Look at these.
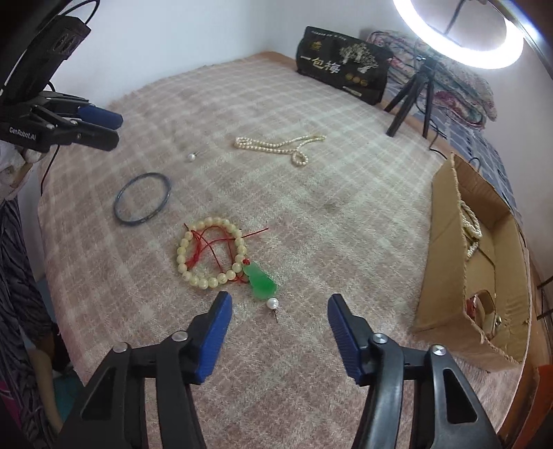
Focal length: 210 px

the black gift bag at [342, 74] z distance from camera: 14 inches
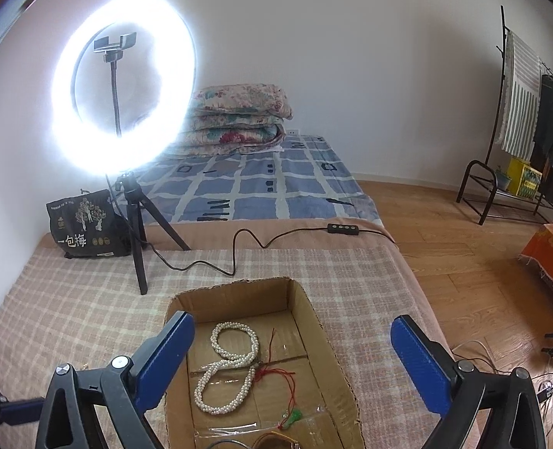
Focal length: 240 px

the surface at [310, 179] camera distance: 32 inches
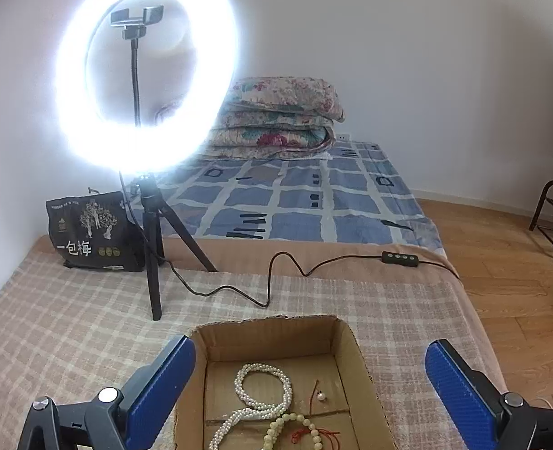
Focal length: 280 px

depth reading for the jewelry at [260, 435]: 9 inches
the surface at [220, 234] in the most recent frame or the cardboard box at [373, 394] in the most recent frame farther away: the surface at [220, 234] in the most recent frame
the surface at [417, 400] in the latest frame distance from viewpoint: 9 inches
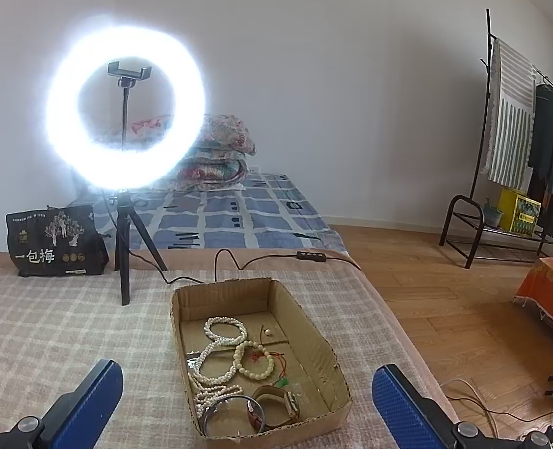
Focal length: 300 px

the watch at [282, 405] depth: 12 inches
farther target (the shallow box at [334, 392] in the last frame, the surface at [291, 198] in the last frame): the surface at [291, 198] in the last frame
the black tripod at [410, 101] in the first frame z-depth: 11 inches
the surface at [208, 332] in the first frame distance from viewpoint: 3 inches
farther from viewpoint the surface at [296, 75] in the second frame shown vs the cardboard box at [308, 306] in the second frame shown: the surface at [296, 75] in the second frame shown
